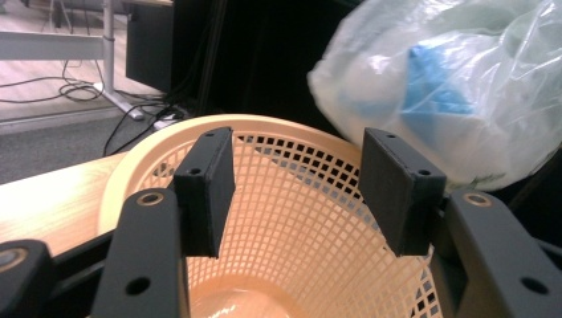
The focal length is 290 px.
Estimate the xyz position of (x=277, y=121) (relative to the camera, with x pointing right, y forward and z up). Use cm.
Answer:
(-0.4, 31.6, 4.2)

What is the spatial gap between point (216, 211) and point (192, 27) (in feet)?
6.298

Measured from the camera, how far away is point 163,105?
203.7 cm

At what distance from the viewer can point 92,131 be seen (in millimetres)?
1618

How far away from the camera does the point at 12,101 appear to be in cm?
159.9

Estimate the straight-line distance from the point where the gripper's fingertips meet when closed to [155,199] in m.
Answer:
0.052

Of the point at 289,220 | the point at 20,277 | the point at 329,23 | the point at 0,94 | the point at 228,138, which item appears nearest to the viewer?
the point at 20,277

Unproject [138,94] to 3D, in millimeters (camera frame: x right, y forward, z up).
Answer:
(-1025, 2058, 464)

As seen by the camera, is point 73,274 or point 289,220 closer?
point 73,274

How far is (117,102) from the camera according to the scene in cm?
187.9

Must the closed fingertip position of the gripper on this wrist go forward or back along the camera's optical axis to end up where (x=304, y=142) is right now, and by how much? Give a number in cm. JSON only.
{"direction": "forward", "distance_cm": 21.2}

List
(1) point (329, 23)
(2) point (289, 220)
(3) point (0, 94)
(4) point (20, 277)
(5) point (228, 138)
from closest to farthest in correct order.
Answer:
(4) point (20, 277) → (5) point (228, 138) → (2) point (289, 220) → (1) point (329, 23) → (3) point (0, 94)

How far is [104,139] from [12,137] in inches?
15.05

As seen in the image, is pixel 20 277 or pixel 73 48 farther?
pixel 73 48

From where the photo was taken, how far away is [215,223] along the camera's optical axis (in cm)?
8.5

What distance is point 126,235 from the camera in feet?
0.203

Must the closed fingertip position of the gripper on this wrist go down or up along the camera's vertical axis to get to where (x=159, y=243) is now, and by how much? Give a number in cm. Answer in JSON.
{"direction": "down", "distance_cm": 2.2}

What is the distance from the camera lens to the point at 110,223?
5.50 inches

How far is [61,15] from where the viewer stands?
2.264 meters

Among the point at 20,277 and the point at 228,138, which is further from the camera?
the point at 228,138

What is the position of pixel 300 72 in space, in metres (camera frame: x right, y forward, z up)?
(0.096, 1.453, 0.440)

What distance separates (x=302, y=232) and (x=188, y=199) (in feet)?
0.870

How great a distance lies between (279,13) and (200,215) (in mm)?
1552

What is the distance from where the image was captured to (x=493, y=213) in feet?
0.210

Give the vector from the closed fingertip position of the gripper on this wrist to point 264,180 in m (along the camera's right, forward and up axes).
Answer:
(-0.023, 0.213, -0.029)

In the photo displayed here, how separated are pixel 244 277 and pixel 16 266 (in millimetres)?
300

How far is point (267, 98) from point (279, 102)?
8.1 centimetres
